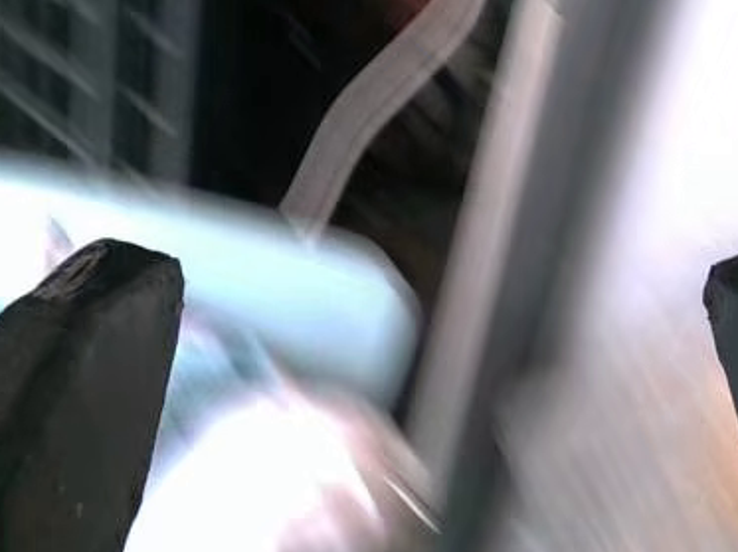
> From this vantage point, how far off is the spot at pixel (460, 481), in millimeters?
958 millimeters
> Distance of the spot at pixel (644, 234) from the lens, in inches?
30.6 inches
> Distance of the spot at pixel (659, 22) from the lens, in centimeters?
71.3 centimeters
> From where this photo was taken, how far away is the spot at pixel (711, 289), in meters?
0.104 meters
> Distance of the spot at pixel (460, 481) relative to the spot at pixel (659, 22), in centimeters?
55.0 centimeters
